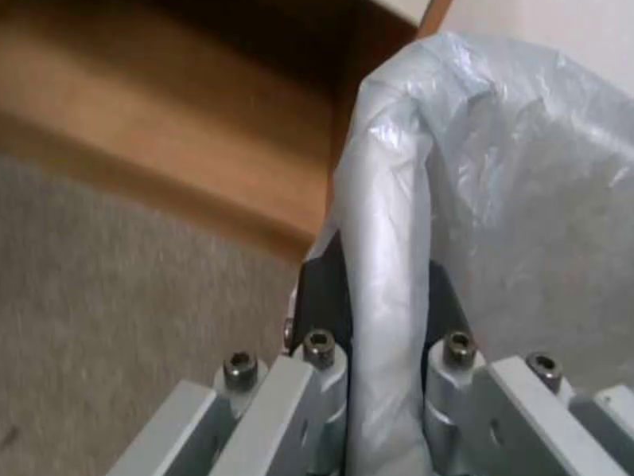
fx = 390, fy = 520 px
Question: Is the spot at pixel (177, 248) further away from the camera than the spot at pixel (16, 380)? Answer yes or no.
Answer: yes

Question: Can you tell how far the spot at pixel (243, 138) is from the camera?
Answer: 44.7 centimeters

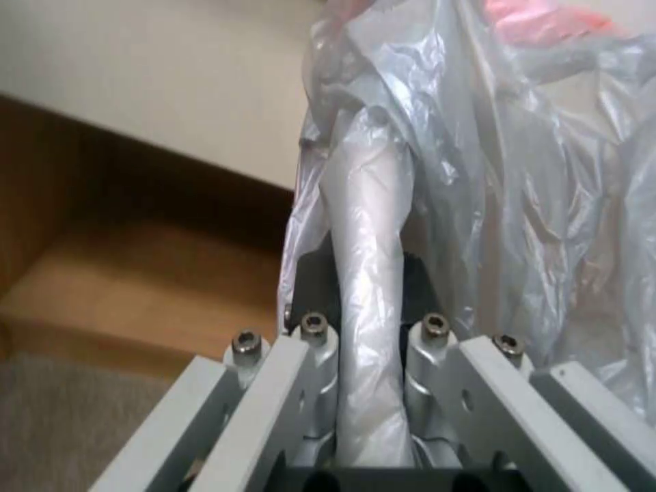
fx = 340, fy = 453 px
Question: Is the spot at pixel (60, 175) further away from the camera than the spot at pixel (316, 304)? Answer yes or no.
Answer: yes

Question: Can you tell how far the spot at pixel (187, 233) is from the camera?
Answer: 54.2 centimeters

